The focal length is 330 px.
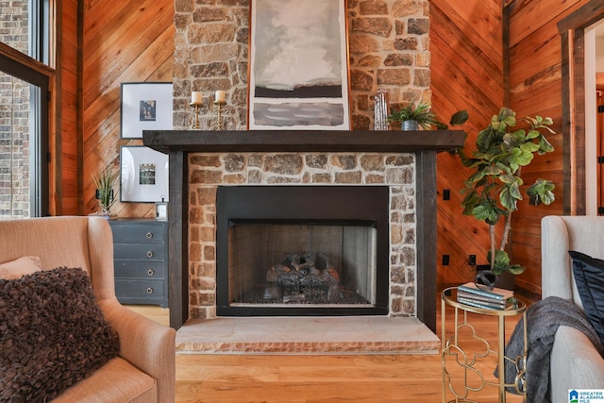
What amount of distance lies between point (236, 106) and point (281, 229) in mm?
1082

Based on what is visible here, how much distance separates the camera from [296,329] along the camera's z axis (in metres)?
2.41

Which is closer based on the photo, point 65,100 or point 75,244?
point 75,244

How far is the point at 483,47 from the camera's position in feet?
11.7

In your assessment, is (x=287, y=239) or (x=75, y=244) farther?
(x=287, y=239)

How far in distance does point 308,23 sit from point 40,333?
2554 millimetres

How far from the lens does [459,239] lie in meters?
3.52

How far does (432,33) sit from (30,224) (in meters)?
3.85

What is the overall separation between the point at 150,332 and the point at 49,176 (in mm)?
2934

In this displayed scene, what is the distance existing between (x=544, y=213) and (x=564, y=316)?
221 cm

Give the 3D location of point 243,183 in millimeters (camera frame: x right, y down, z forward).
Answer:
(-463, -143, 2619)

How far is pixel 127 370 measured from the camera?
1271 mm

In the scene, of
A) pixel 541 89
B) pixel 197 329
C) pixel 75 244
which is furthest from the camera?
pixel 541 89

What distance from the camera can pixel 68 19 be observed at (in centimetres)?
351

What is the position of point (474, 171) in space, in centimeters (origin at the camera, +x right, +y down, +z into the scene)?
(185, -32, 352)

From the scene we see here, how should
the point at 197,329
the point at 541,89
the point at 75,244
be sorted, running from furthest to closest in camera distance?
1. the point at 541,89
2. the point at 197,329
3. the point at 75,244

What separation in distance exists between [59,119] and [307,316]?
127 inches

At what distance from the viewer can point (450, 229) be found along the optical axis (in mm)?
3518

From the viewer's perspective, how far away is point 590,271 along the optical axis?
140 centimetres

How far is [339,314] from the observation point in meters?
2.66

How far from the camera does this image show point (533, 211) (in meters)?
3.29

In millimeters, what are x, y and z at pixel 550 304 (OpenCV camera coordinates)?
(1104, 457, 1458)

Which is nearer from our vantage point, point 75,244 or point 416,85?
point 75,244
